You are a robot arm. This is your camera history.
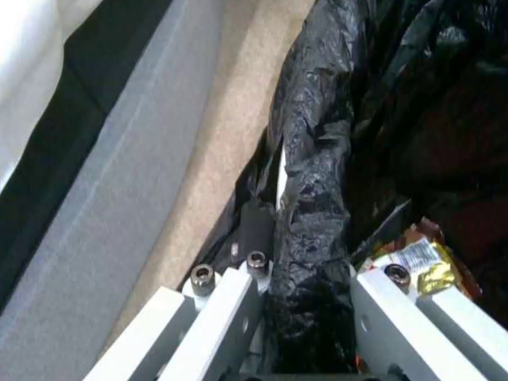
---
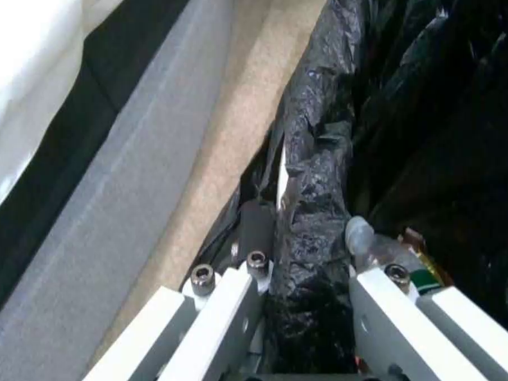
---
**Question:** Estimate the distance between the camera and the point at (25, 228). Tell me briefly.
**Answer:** Looks like 0.319 m.

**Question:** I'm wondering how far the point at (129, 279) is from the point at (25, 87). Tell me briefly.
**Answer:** 0.308 m or so.

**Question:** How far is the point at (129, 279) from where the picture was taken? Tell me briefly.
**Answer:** Estimated at 0.486 m.

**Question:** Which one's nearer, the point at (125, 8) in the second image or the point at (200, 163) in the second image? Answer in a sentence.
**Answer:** Pretty sure it's the point at (125, 8) in the second image.

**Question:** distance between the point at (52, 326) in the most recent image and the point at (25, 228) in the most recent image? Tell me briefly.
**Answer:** Close to 0.115 m.

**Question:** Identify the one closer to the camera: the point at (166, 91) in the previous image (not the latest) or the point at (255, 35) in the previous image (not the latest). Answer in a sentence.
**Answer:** The point at (166, 91) in the previous image (not the latest) is closer to the camera.

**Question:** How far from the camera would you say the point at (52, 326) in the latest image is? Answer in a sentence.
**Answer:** The point at (52, 326) in the latest image sits about 0.369 m away.

